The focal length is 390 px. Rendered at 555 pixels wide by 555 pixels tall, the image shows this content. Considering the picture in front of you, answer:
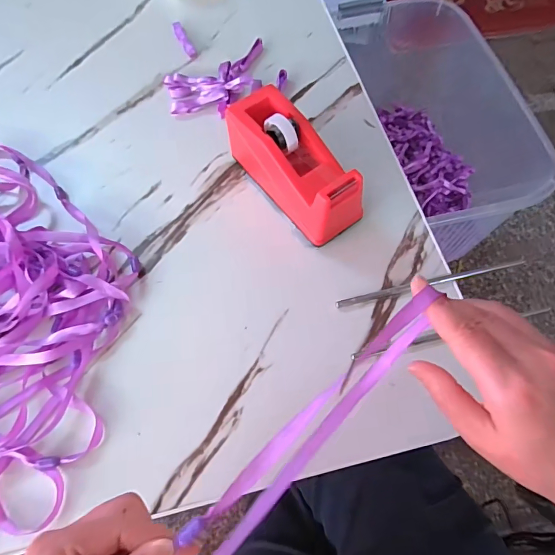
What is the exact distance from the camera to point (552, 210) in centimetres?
130.8

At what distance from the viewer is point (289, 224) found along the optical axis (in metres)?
0.40

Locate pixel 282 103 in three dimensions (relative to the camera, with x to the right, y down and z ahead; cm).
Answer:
(0.5, -16.7, 37.8)

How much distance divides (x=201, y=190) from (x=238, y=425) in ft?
0.79

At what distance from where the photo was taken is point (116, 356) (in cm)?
34.7

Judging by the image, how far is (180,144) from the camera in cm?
44.5

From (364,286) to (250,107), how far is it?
20.1cm

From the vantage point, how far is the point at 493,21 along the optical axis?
5.758ft

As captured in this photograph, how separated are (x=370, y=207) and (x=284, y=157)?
4.20 inches

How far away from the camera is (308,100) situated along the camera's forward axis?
475 mm

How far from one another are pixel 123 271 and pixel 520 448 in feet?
1.11

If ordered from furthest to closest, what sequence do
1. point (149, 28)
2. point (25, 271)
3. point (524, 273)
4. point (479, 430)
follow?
point (524, 273) > point (149, 28) > point (25, 271) > point (479, 430)

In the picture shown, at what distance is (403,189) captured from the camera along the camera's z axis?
0.42 m

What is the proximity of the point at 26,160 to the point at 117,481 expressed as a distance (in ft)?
1.16

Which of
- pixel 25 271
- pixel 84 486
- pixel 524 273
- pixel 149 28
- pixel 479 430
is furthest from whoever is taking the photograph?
pixel 524 273

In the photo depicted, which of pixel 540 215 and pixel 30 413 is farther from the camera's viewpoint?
pixel 540 215

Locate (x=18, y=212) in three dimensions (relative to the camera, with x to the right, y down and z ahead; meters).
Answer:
(-0.265, -0.066, 0.403)

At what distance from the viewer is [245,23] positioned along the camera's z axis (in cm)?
53.7

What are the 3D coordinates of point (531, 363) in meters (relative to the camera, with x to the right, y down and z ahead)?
(0.134, 0.045, 0.207)

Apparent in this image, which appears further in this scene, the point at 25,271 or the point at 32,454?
the point at 25,271

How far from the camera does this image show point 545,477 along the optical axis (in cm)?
20.6

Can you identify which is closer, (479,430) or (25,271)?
(479,430)

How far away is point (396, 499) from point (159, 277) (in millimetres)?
314
